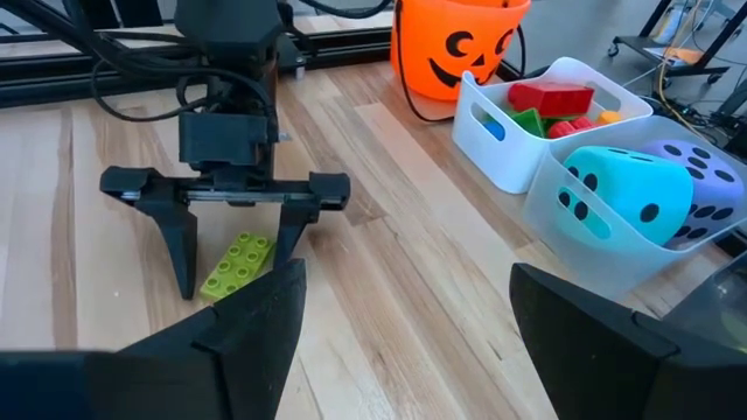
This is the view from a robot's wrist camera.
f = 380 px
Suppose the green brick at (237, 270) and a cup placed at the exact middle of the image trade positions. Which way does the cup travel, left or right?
left
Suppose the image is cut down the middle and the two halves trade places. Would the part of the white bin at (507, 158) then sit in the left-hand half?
yes
